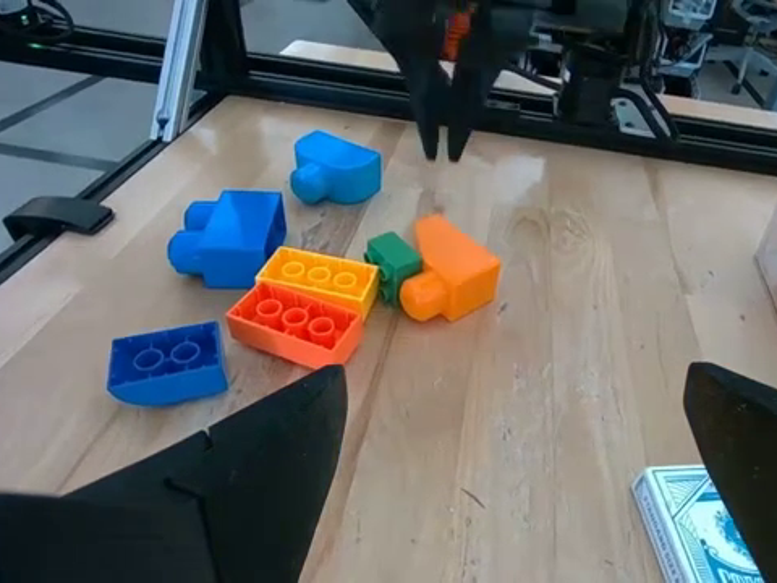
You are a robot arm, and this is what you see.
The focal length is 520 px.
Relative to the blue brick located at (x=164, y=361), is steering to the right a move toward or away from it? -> away from
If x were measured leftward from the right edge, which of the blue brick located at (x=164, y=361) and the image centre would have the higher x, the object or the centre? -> the object
